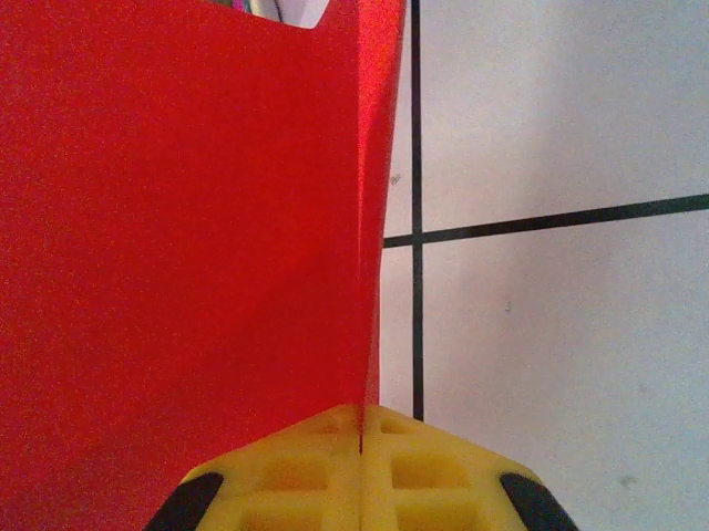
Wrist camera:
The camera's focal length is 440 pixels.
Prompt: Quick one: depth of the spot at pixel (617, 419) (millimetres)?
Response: 112 millimetres

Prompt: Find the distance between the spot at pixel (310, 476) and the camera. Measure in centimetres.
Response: 7.0 centimetres

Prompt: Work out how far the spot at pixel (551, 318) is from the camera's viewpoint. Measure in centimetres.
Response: 12.5 centimetres

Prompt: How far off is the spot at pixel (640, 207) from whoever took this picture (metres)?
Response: 0.115 metres

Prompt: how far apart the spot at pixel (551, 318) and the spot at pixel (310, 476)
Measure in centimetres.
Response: 8.6 centimetres

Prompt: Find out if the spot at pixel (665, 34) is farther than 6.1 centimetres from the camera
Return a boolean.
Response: true

